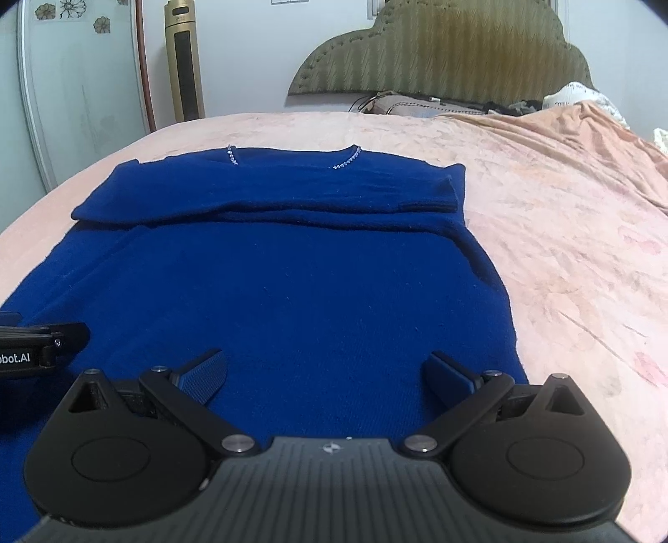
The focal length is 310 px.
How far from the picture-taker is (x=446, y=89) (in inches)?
49.73

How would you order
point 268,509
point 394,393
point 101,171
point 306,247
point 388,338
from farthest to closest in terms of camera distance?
point 101,171 → point 306,247 → point 388,338 → point 394,393 → point 268,509

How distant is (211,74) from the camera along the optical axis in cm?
121.0

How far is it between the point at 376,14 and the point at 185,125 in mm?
1109

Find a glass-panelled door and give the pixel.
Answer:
[79, 92]

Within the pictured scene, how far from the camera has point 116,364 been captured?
0.13 metres

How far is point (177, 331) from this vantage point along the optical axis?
0.16 meters

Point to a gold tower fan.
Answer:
(184, 59)

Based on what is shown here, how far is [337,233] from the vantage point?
0.24m

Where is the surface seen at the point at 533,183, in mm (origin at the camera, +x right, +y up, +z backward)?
(278, 136, -355)

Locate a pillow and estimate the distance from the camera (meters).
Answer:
(413, 105), 1.074 meters

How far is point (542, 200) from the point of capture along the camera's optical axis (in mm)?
315

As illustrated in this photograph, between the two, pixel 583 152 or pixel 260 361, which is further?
pixel 583 152

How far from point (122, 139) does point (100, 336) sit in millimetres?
1450

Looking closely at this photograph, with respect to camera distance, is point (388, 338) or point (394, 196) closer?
point (388, 338)

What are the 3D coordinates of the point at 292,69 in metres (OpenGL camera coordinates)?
(-0.197, 1.004, -1.236)

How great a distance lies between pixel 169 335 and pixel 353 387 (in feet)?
0.36

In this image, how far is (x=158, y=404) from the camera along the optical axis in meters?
0.07

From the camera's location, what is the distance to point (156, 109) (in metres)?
1.27

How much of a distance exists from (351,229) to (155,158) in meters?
0.42
